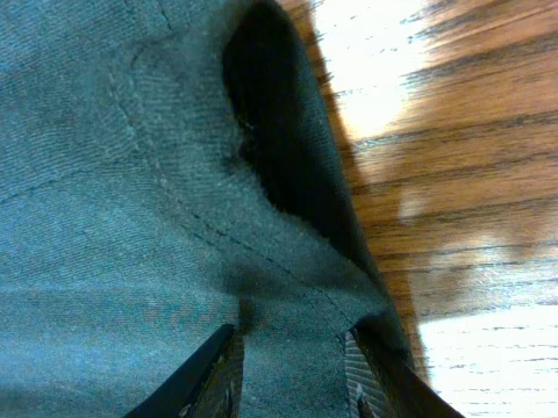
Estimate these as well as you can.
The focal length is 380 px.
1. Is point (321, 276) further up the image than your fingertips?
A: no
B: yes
B
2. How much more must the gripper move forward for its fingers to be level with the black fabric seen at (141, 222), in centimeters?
0.8 centimetres
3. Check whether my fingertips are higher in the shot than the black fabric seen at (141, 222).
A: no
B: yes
A
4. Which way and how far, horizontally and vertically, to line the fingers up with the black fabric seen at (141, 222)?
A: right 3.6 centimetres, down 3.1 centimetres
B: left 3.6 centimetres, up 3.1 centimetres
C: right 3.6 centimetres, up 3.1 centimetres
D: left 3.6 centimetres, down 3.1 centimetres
B
